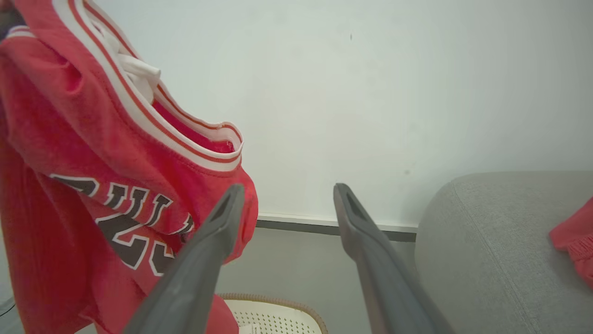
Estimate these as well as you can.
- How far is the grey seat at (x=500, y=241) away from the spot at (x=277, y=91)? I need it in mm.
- approx. 545 mm
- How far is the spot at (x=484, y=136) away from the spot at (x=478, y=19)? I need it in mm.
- approx. 245 mm
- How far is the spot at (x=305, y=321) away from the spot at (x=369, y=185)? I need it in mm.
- approx. 391 mm
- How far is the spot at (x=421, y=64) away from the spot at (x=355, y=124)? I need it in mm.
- approx. 186 mm
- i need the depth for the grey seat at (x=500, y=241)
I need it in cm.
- approx. 29.7 cm
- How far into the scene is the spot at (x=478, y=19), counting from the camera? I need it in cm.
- approx. 40.8 cm
